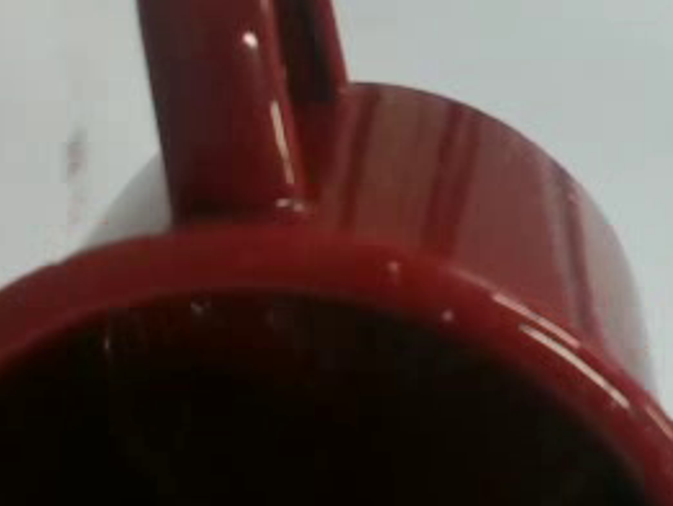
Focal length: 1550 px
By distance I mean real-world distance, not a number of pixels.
The segment joining the spot at pixel (x=553, y=378) and the spot at pixel (x=645, y=285) has a length of 45 centimeters.
The distance between the lens and the spot at pixel (x=153, y=450) is 19 centimeters.
Measured from the camera, the closer of the spot at pixel (x=645, y=285) and the spot at pixel (x=553, y=378) is the spot at pixel (x=553, y=378).
